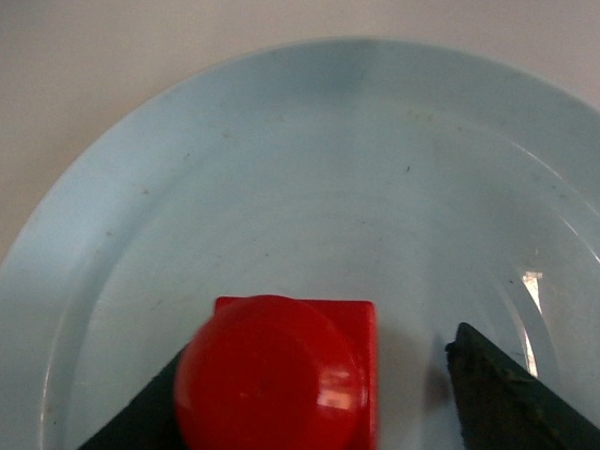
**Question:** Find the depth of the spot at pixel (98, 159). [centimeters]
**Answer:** 12.8cm.

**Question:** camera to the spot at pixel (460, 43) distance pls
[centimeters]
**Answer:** 14.5cm.

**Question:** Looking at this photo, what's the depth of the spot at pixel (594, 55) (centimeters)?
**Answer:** 13.5cm.

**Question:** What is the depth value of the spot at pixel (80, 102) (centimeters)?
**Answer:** 16.7cm.

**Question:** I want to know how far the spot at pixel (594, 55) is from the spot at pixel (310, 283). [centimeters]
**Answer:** 11.3cm.

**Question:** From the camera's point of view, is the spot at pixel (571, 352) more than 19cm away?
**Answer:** No.

